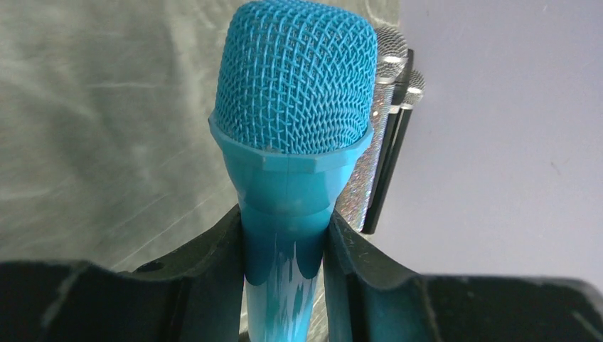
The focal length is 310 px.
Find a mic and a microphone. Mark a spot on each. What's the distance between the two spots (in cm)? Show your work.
Mic: at (353, 201), depth: about 36.6 cm
Microphone: at (415, 90), depth: about 37.6 cm
Offset across the image: about 15.6 cm
Depth offset = 37.6 - 36.6 = 1.0 cm
Distance = sqrt(offset across the image^2 + depth offset^2) = sqrt(15.6^2 + 1.0^2) = 15.6 cm
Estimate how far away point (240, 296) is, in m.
0.111
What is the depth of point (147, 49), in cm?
15.3
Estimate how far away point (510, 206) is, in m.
0.411
